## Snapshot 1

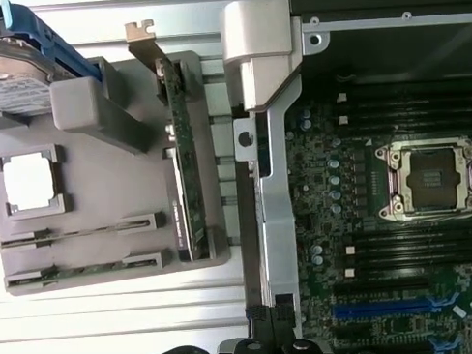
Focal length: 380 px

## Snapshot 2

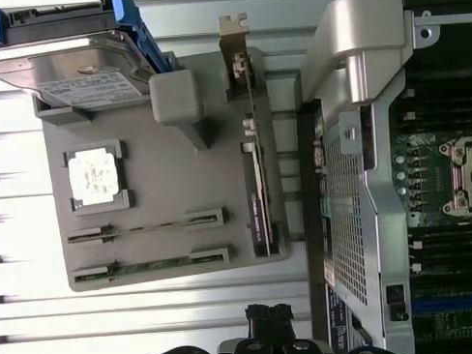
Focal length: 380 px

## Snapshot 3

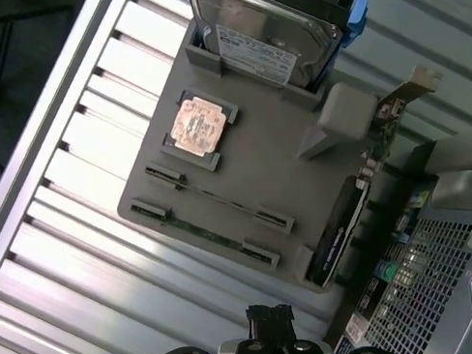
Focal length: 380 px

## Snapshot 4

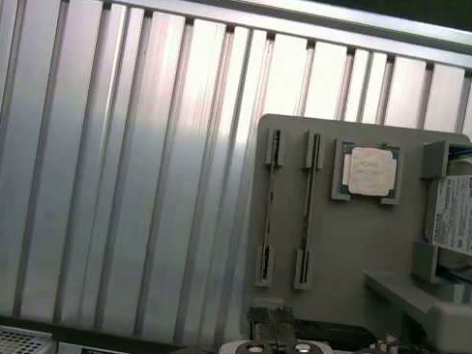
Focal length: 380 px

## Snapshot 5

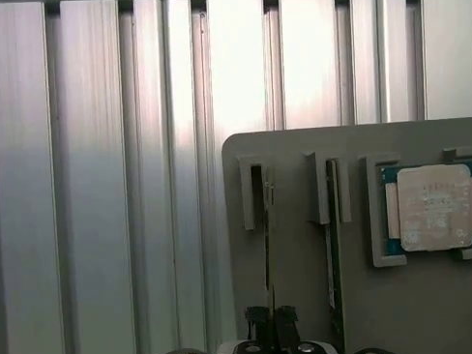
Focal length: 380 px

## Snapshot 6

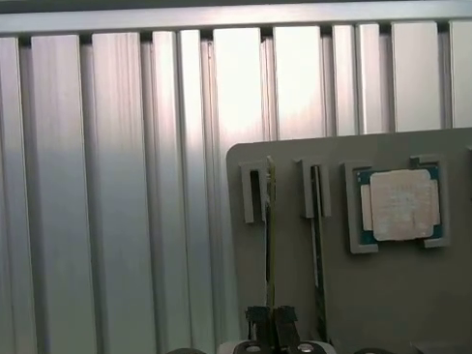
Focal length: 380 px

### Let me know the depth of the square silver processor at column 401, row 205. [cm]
22.6

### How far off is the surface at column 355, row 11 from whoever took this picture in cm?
25.6

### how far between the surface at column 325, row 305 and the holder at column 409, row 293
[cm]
6.2

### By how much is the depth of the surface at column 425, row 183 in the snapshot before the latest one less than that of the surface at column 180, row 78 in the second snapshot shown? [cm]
4.7

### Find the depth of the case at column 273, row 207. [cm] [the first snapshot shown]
20.8

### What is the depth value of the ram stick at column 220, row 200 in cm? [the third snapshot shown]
33.7

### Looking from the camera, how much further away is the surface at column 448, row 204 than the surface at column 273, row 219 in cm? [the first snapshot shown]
14.1

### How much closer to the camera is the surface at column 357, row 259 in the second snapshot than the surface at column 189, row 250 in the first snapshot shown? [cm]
5.2

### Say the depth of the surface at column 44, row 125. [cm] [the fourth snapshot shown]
38.1

